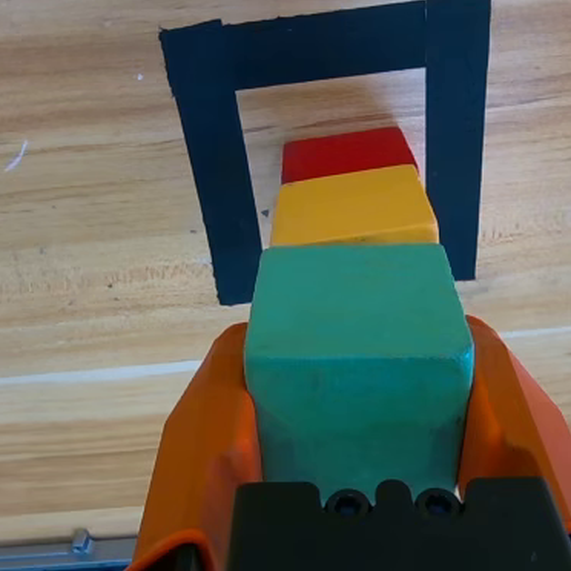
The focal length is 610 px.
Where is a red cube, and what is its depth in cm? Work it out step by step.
Location: (349, 155)
Endpoints: (283, 162), (408, 145)
Span in pixels = sqrt((408 - 283)**2 + (162 - 145)**2) = 126 px
Real span ~ 3.9 cm
Distance from the camera = focal length * real span / span in pixels = 610 * 3.9 / 126 = 18.9 cm
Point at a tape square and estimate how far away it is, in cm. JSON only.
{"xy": [207, 165], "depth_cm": 21.1}
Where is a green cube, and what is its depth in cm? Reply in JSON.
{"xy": [355, 353], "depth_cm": 10.7}
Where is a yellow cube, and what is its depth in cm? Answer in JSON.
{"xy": [355, 211], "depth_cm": 15.1}
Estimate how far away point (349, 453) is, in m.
0.117
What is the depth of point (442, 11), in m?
0.185
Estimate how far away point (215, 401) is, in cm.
10.9
